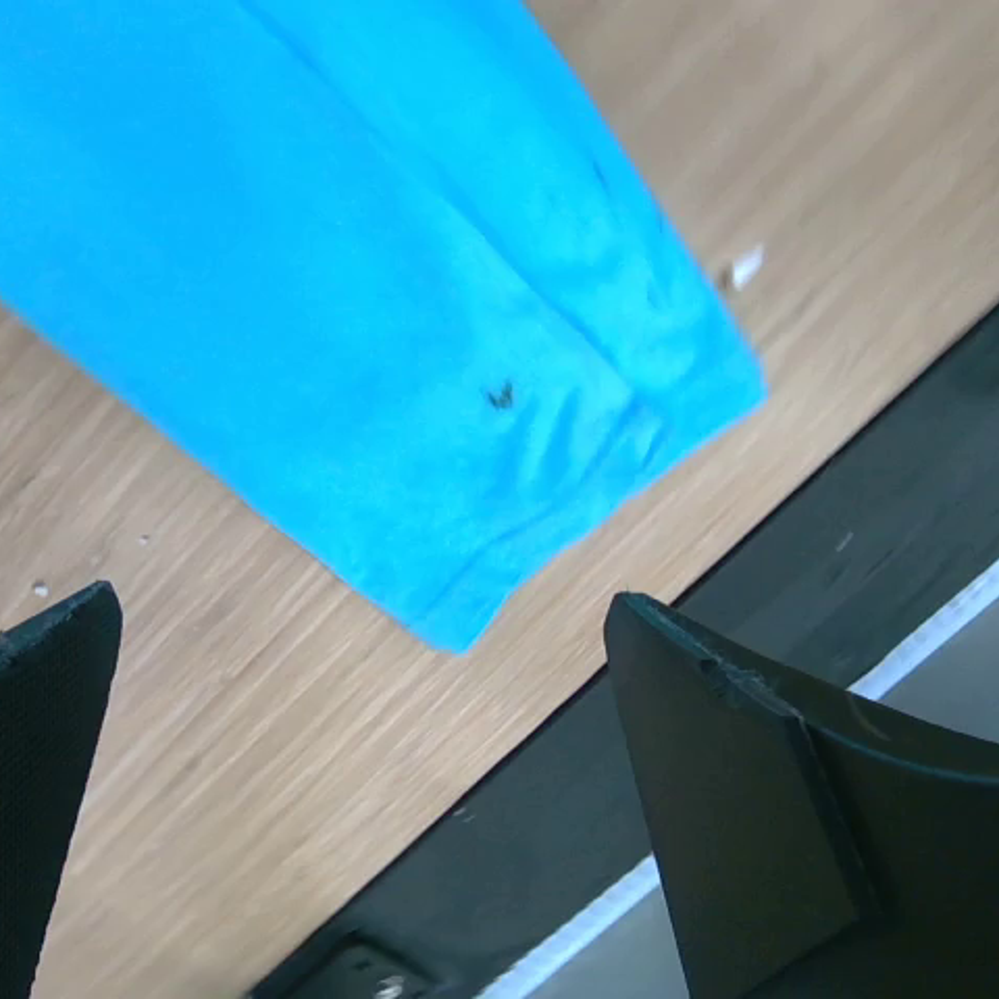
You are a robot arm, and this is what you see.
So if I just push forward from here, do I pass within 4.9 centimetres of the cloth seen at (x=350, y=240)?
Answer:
yes
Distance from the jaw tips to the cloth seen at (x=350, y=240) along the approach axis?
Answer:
6.5 inches
